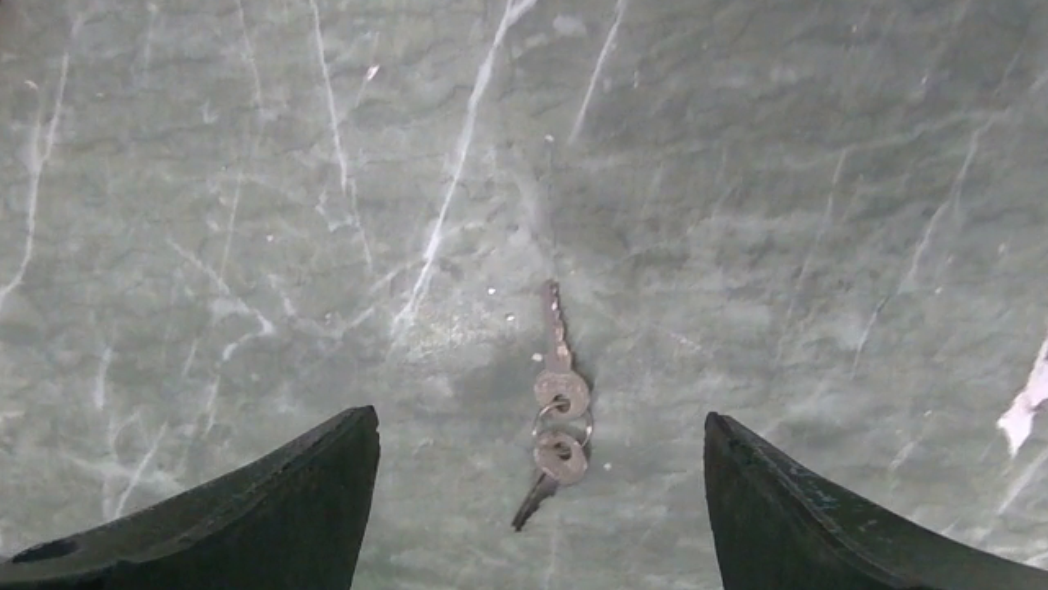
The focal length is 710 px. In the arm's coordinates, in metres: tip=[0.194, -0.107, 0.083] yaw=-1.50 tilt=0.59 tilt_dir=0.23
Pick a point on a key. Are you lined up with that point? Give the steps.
Key: at (561, 388)
Spot straight below the gripper: (574, 324)
Error right in the picture ≈ -0.003 m
Error up in the picture ≈ -0.021 m
Picture right, in the arm's axes = (cos(yaw), sin(yaw)) = (cos(-1.50), sin(-1.50)) = (0.071, -0.997)
Picture up, in the arm's axes = (-sin(yaw), cos(yaw)) = (0.997, 0.071)
Move = error right * picture right + error up * picture up = -0.003 * (0.071, -0.997) + (-0.021) * (0.997, 0.071) = (-0.021, 0.002) m
Target = tip + move = (0.194, -0.107) + (-0.021, 0.002) = (0.173, -0.105) m
Length of the move = sqrt((-0.021)^2 + 0.002^2) = 0.021 m
Lined up (within 0.02 m)? 0.021 >= 0.02, so no
